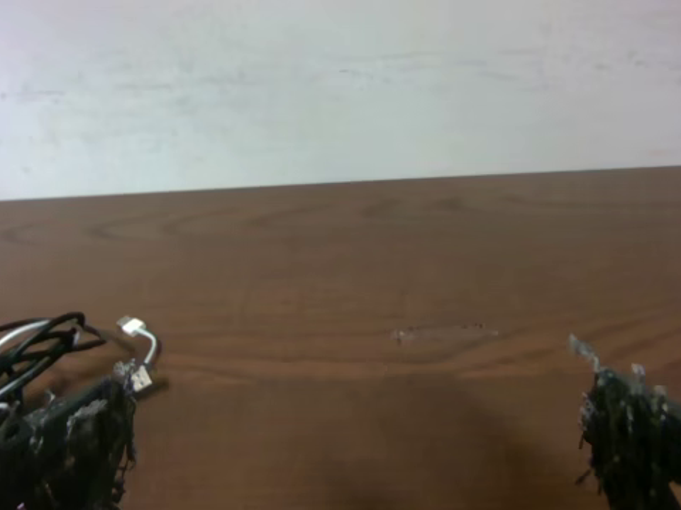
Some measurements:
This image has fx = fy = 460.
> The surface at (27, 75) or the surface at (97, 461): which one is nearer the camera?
the surface at (97, 461)
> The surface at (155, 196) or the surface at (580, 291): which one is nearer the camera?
the surface at (580, 291)
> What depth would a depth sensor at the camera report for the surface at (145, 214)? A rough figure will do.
581 mm
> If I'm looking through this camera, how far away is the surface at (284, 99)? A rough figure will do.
568 mm
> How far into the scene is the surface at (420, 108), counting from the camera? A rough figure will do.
568 mm
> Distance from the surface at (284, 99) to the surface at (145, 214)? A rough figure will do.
226 mm
